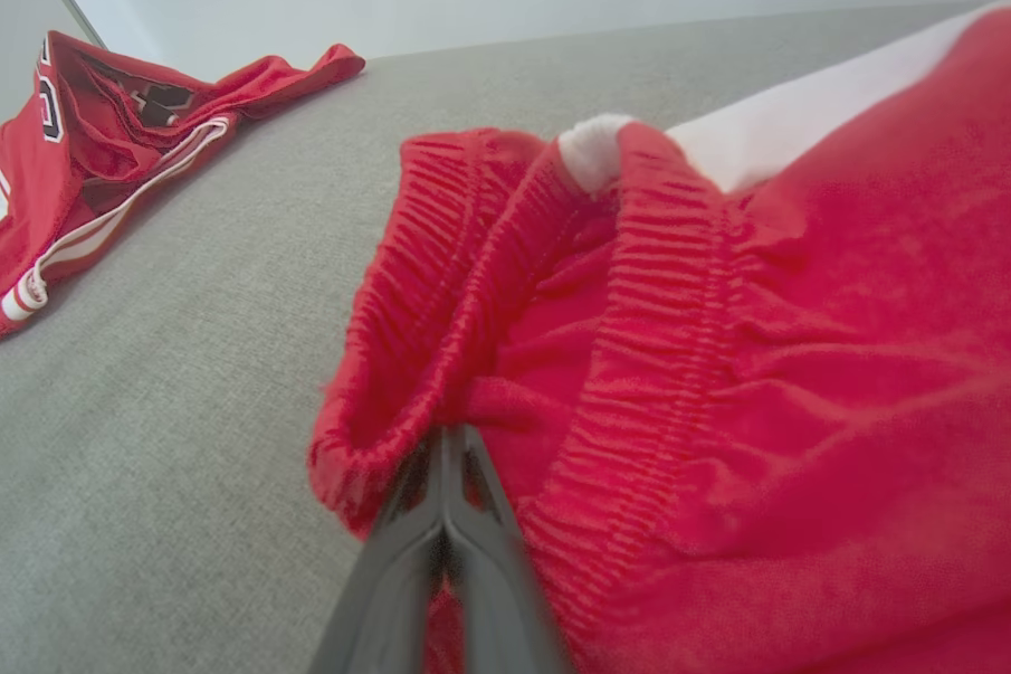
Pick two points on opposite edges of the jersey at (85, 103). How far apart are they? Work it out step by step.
Actual size ≈ 10.0 cm
Endpoints: (42, 45), (155, 195)
Size in the image = √((155 − 42)² + (195 − 45)²) = 188 px
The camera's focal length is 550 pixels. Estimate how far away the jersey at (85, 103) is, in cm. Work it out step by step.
Distance from the camera = focal length × actual size ÷ size in the image = 550 × 10.0 ÷ 188 = 29.3 cm
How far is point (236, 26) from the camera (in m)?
0.710
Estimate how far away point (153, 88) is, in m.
0.337
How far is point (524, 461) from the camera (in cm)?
10.2
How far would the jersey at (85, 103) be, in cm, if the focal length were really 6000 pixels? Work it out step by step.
Distance from the camera = focal length × actual size ÷ size in the image = 6000 × 10.0 ÷ 188 = 319.1 cm
